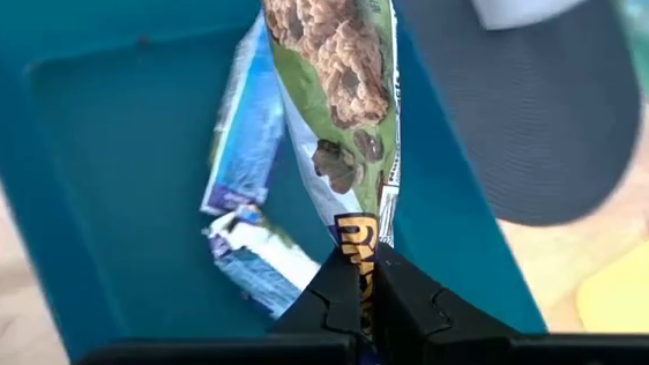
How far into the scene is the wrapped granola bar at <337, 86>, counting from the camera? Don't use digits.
Nine centimetres.
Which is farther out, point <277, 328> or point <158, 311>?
Point <158, 311>.
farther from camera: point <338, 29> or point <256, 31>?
Point <256, 31>.
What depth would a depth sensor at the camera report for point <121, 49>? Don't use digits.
Twenty centimetres.
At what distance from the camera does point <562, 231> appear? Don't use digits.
Thirty-three centimetres.
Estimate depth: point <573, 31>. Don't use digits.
Thirty-nine centimetres.
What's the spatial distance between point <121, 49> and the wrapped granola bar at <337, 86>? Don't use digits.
Seventeen centimetres.
